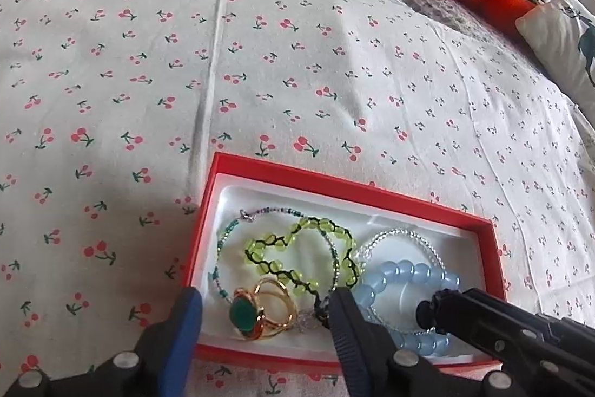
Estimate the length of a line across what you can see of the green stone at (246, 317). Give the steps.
Actual size ~ 1.4 cm
Endpoints: (231, 303), (255, 326)
Apparent size = sqrt((255 - 231)**2 + (326 - 303)**2) = 33 px
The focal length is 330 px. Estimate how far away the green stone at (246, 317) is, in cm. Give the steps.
Distance from the camera = focal length * actual size / apparent size = 330 * 1.4 / 33 = 14.0 cm
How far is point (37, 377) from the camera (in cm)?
6.2
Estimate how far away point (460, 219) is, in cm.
18.3
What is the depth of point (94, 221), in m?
0.179
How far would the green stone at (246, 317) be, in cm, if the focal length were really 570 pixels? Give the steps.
Distance from the camera = focal length * actual size / apparent size = 570 * 1.4 / 33 = 24.2 cm
